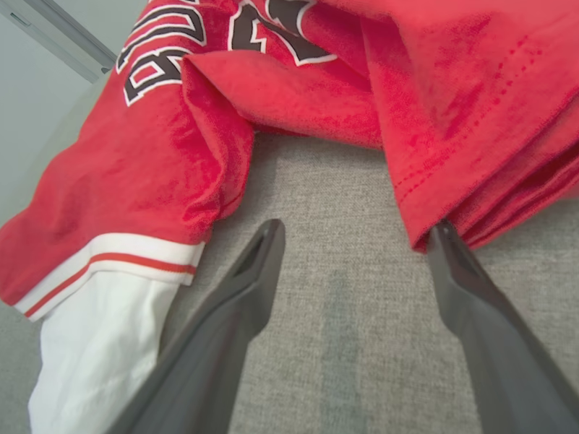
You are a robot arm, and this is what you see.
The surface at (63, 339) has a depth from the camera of 0.183 metres.
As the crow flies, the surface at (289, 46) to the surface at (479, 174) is 0.134 metres.
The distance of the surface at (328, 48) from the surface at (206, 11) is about 0.093 metres.
